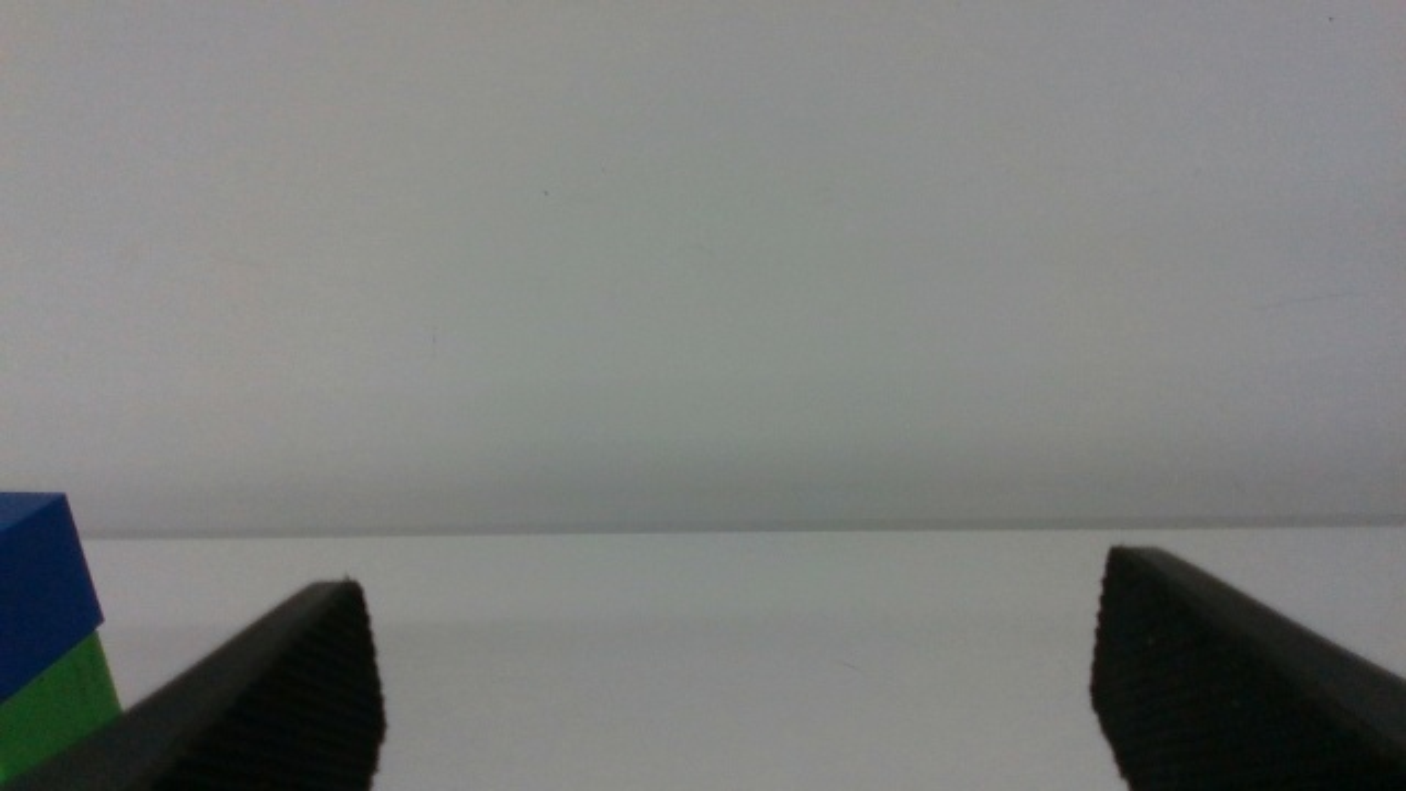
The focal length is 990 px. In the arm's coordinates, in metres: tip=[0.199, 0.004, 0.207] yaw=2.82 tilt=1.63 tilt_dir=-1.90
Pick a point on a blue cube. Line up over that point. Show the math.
Blue cube: pixel (40, 583)
Where the gripper would land: below the picture
Offset right in the picture ≈ -0.223 m
Offset up in the picture ≈ 0.184 m
Picture right, in the arm's axes = (cos(yaw), sin(yaw)) = (cos(2.82), sin(2.82)) = (-0.949, 0.316)
Picture up, in the arm's axes = (-sin(yaw), cos(yaw)) = (-0.316, -0.949)
Move = offset right · picture right + offset up · picture up = -0.223 · (-0.949, 0.316) + 0.184 · (-0.316, -0.949) = (0.153, -0.245) m
Goal = tip + move = (0.199, 0.004) + (0.153, -0.245) = (0.352, -0.241) m
Distance to move = √(0.153² + (-0.245)²) = 0.289 m
Lined up already (within 0.02 m)? 0.289 ≥ 0.02, so no
